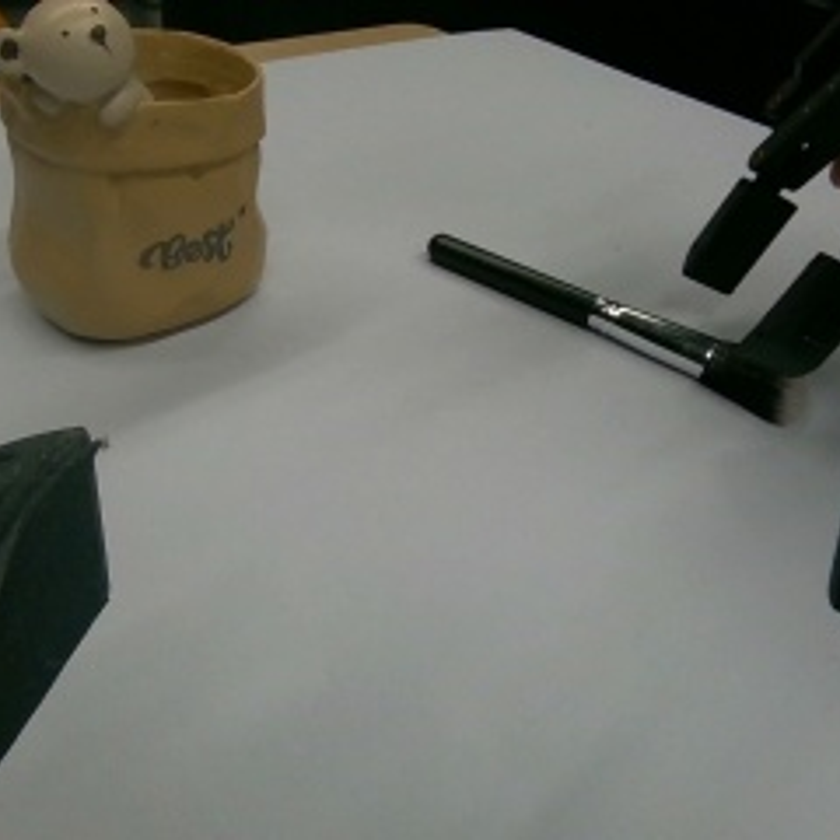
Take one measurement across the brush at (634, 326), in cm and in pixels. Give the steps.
Real span ≈ 14.9 cm
Endpoints: (438, 235), (796, 402)
Span in the image = √((796 - 438)² + (402 - 235)²) = 395 px
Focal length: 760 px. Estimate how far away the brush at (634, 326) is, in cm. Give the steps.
Distance = focal length × real span / span in the image = 760 × 14.9 / 395 = 28.7 cm
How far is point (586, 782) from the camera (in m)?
0.160
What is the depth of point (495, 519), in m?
0.213
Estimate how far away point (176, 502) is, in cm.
20.2
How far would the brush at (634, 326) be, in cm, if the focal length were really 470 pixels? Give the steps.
Distance = focal length × real span / span in the image = 470 × 14.9 / 395 = 17.7 cm
